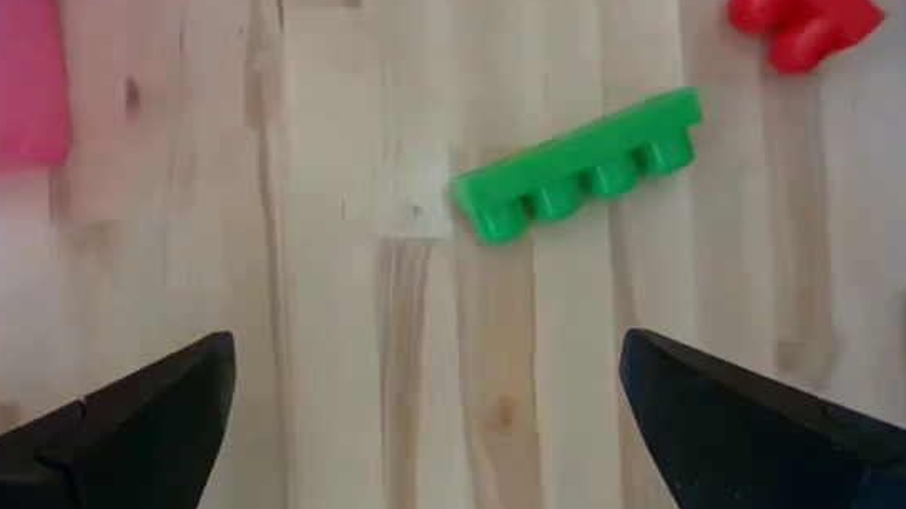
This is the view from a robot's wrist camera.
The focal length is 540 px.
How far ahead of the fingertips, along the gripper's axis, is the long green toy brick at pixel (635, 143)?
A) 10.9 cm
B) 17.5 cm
B)
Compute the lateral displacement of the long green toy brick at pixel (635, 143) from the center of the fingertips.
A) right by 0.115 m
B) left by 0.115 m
A)
